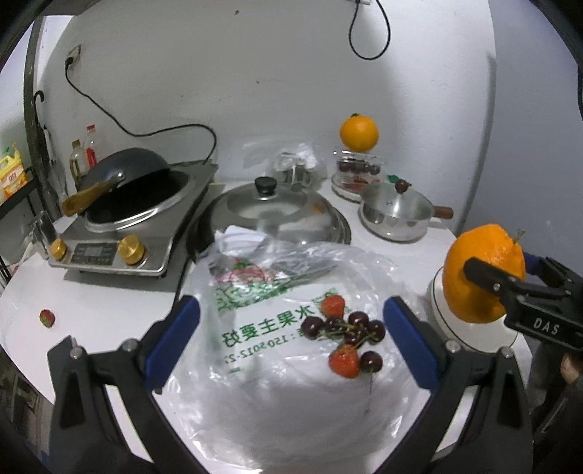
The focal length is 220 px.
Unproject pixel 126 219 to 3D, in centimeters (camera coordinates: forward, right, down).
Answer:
(31.1, -28.3, -2.8)

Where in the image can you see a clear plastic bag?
(262, 328)

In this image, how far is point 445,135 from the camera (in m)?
0.577

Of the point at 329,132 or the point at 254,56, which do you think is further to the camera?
the point at 329,132

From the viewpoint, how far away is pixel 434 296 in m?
0.258

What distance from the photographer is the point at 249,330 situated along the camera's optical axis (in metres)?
0.264

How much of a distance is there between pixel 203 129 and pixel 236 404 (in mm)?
655

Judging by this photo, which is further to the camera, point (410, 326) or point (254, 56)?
point (254, 56)

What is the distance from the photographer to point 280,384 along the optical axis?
0.206 metres

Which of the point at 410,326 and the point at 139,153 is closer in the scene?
the point at 410,326

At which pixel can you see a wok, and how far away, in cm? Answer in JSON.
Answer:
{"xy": [135, 164], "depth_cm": 40.7}

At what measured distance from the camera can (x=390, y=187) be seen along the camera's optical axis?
0.431 m

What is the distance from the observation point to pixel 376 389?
0.631ft

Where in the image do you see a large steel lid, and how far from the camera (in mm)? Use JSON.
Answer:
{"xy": [276, 211], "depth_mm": 380}

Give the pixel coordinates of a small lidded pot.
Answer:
(395,215)

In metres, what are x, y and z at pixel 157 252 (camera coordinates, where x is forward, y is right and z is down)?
(0.275, -0.188, 0.023)

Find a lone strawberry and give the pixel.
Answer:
[47,317]

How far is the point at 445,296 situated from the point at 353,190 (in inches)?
16.15

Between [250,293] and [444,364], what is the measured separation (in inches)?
10.64

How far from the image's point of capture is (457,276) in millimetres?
147

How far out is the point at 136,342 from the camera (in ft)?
0.212

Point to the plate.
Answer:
(448, 321)

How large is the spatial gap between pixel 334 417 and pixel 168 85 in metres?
0.807
